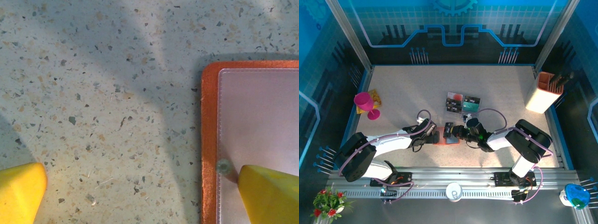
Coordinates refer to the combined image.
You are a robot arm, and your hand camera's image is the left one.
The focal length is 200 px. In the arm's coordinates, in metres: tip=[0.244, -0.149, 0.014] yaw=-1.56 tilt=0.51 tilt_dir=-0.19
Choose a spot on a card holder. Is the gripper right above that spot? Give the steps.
Card holder: pixel (208, 144)
Going straight down, the gripper lands at: (139, 171)
Error right in the picture ≈ 0.036 m
Error up in the picture ≈ 0.014 m
Picture right, in the arm's axes = (cos(yaw), sin(yaw)) = (cos(-1.56), sin(-1.56)) = (0.011, -1.000)
Picture up, in the arm's axes = (-sin(yaw), cos(yaw)) = (1.000, 0.011)
Move = error right × picture right + error up × picture up = 0.036 × (0.011, -1.000) + 0.014 × (1.000, 0.011) = (0.014, -0.036) m
New position = tip + move = (0.244, -0.149) + (0.014, -0.036) = (0.258, -0.185) m
Distance to move = √(0.014² + (-0.036)²) = 0.039 m
Lined up (within 0.02 m)? 0.039 ≥ 0.02, so no
